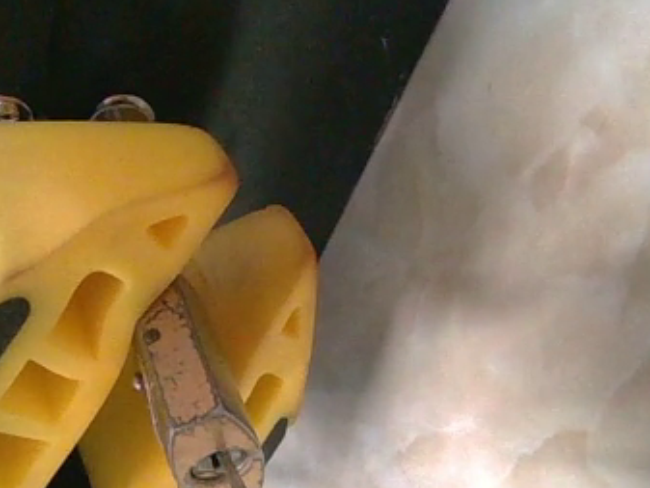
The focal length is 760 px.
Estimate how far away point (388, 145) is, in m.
0.164
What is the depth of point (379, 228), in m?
0.168
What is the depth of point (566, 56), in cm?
11.0
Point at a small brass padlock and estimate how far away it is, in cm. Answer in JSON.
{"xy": [172, 353], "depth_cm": 10.6}
